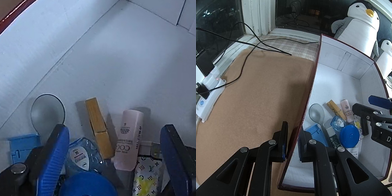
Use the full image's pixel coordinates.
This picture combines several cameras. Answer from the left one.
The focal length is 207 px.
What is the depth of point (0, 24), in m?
0.132
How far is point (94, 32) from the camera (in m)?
0.246
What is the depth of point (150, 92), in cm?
21.1
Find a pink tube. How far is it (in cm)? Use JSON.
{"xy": [130, 139], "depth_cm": 17.3}
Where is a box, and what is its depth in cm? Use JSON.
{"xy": [180, 77], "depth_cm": 21.7}
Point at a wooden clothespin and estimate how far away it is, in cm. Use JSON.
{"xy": [98, 128], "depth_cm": 18.5}
